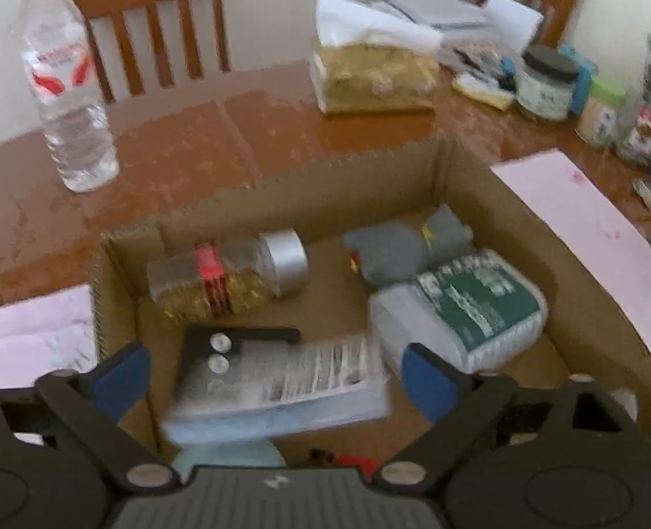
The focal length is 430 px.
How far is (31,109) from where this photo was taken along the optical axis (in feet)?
2.968

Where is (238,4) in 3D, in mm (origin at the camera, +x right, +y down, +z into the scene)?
(-218, -698, 992)

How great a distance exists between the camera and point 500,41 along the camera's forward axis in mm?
996

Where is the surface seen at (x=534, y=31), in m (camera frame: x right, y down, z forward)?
(0.635, -0.663, 1.021)

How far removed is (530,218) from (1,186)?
19.40 inches

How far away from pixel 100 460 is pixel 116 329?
0.160m

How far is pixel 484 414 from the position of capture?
0.267 ft

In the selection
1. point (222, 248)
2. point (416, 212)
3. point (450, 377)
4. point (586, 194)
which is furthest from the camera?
point (586, 194)

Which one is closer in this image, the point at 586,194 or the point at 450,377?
the point at 450,377

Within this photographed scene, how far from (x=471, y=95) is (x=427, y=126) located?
4.16 inches

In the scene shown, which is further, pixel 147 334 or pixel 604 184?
pixel 604 184

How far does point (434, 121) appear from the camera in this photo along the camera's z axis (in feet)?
1.444

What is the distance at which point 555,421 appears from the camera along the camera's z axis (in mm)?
75

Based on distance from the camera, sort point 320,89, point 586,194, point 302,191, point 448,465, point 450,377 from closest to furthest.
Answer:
point 448,465 → point 450,377 → point 302,191 → point 586,194 → point 320,89

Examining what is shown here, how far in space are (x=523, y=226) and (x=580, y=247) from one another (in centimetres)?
12.2

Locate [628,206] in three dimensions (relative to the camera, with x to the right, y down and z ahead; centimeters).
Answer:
(31.8, -5.5, 36.4)

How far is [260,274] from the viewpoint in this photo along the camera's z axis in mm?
243

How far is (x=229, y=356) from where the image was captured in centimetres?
23.1

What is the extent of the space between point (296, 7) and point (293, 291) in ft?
3.609

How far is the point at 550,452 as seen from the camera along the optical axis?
0.212 feet

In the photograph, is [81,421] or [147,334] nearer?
[81,421]

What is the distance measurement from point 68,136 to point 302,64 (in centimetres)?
32.7

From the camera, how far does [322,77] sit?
408 millimetres
